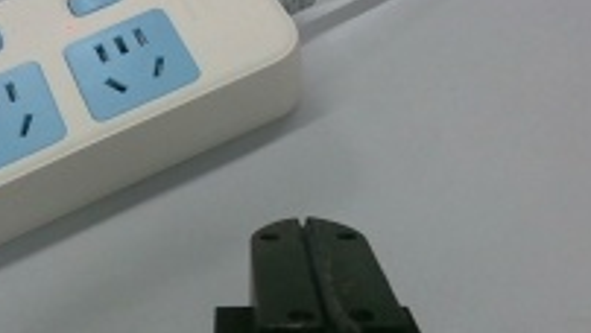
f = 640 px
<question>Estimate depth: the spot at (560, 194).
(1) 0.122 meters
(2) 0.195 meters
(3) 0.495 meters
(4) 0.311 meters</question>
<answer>2</answer>
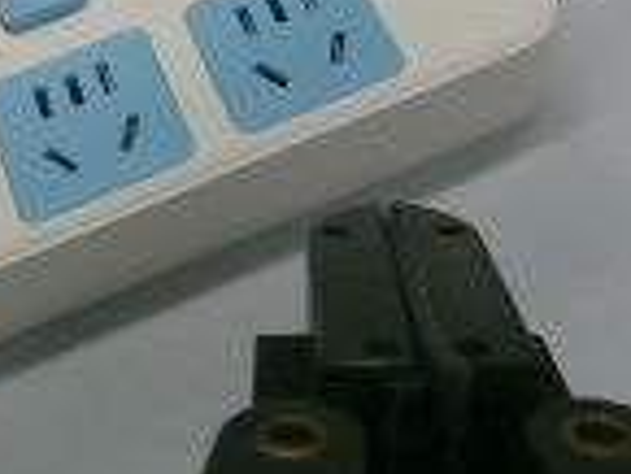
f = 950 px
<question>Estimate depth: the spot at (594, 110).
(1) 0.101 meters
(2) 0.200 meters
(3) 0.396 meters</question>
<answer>2</answer>
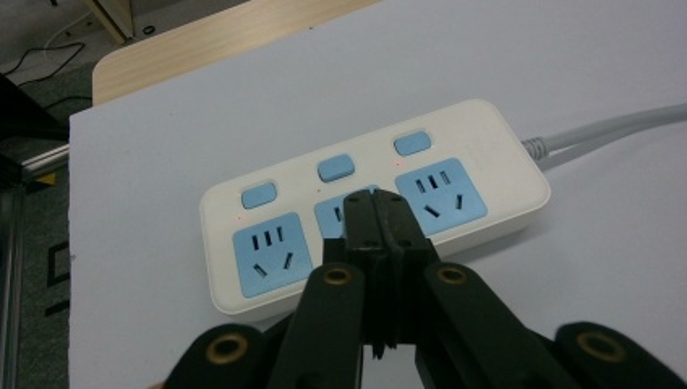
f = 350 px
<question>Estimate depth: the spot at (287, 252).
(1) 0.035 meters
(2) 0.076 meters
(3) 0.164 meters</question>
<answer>3</answer>
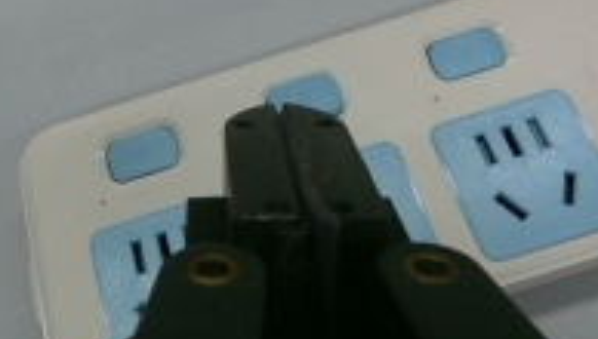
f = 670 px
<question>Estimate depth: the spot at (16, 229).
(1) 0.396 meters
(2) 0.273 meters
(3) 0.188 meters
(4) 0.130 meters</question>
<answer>3</answer>
